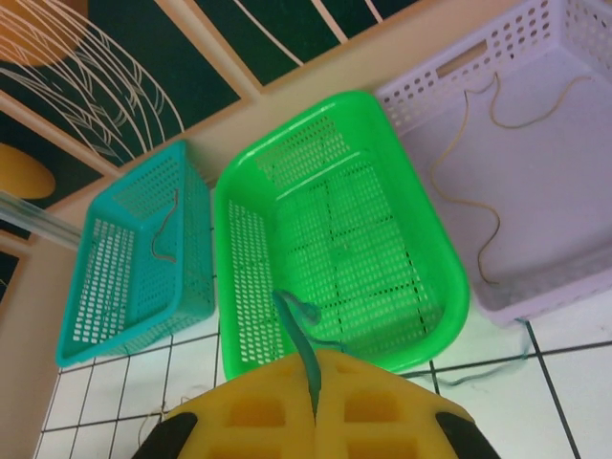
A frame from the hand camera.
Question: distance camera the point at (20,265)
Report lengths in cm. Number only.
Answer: 80.5

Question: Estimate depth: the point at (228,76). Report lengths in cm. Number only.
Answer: 58.3

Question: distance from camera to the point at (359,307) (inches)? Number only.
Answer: 18.2

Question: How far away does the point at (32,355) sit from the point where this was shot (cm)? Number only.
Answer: 76.0

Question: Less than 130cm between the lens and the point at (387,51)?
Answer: Yes.

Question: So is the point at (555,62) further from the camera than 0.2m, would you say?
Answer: Yes.

